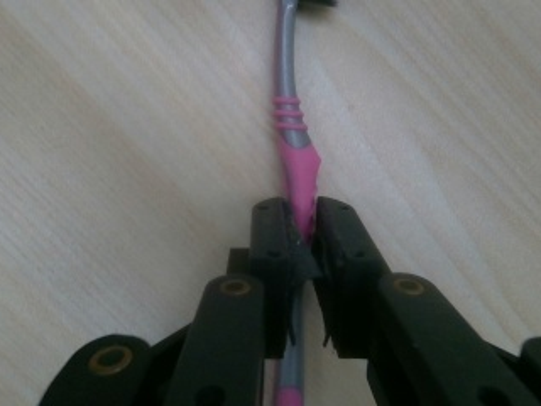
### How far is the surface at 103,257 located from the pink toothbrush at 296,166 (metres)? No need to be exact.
0.07 m

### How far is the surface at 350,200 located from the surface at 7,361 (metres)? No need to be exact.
0.12 m

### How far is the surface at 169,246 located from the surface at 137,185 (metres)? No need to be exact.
0.02 m

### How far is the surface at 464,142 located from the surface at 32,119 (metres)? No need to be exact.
0.13 m

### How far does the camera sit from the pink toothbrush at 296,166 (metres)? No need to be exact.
0.09 m

